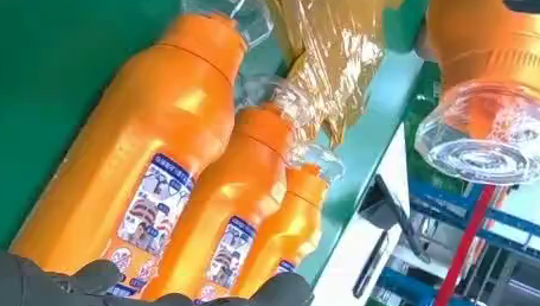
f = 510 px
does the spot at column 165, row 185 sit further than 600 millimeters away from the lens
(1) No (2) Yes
(1)
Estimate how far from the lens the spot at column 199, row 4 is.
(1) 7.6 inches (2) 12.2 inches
(2)
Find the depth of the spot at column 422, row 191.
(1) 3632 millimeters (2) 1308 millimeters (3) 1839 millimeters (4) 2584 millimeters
(4)
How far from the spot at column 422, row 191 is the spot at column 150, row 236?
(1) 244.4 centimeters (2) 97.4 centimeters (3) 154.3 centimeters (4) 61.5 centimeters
(1)
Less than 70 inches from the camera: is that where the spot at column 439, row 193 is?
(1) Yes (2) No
(2)
